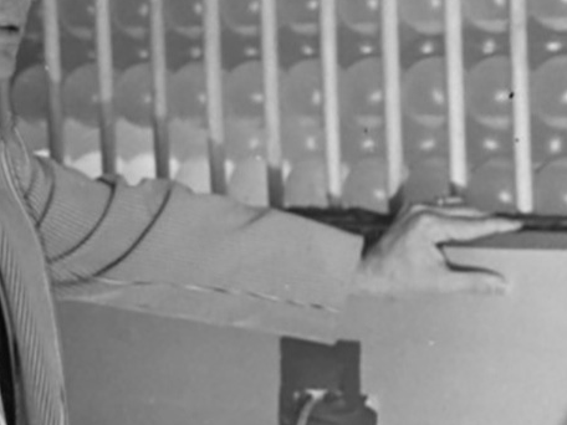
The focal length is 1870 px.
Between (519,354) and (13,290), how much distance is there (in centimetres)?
42

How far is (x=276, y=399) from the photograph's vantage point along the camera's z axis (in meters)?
1.66

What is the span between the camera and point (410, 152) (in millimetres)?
1595

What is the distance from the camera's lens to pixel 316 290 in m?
1.59

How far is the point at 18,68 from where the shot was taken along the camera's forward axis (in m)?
1.79

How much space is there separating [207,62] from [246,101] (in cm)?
5

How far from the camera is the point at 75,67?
176 centimetres

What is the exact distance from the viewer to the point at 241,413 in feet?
5.51

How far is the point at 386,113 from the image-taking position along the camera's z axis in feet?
5.25

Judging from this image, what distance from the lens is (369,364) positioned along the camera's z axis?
5.30 ft

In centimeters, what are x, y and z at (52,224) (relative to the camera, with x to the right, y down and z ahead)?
(-20, 1, 160)

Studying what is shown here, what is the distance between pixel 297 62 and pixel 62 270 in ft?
0.89

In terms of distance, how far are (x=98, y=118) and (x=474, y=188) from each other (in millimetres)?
387

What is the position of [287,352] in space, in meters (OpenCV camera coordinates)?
(0.00, 0.12, 1.65)

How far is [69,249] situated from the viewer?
1.61m

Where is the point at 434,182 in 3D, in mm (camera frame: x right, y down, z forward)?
(128, -26, 1581)

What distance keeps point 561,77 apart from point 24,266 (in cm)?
46

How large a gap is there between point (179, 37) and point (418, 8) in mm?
241
